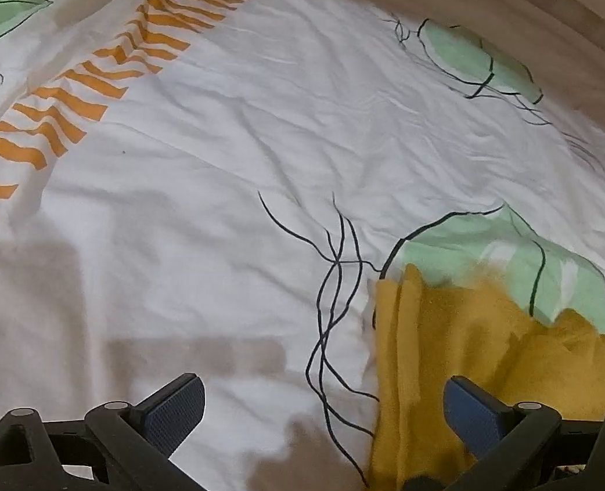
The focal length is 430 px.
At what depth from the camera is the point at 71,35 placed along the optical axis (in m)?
0.36

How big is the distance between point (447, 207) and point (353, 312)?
0.467 feet

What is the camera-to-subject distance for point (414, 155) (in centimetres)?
37.2

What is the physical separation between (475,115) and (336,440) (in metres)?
0.41

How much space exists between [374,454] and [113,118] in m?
0.29

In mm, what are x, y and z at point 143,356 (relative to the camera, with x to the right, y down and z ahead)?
(-79, 53, 198)

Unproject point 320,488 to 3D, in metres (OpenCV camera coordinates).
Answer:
(0.007, 0.112, 0.178)

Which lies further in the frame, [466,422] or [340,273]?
[340,273]

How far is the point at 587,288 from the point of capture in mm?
303

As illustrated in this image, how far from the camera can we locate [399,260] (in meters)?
0.29

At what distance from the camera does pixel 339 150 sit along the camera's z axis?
13.80 inches

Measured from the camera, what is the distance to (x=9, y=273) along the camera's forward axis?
199mm

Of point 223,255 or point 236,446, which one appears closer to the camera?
point 236,446

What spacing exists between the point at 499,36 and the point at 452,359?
2.225ft

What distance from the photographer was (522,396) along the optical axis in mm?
211

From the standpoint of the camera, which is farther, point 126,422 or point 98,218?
point 98,218

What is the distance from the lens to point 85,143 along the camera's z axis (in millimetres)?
282

